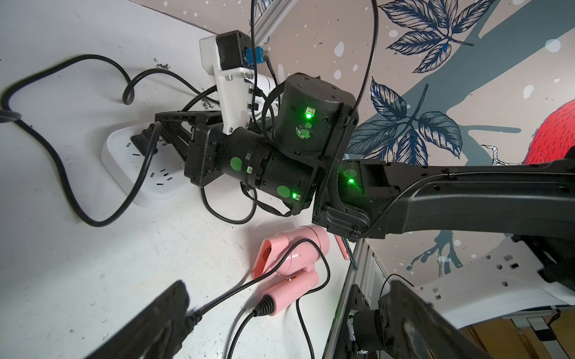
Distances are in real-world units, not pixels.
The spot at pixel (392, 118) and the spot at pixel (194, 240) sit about 55 cm from each other.
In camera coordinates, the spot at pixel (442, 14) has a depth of 45 cm.
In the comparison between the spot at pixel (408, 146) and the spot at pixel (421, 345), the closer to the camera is the spot at pixel (421, 345).
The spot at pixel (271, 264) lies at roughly 30 cm from the camera.
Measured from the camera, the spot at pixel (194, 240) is 28 cm away.
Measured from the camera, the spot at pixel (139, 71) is 33 cm away.
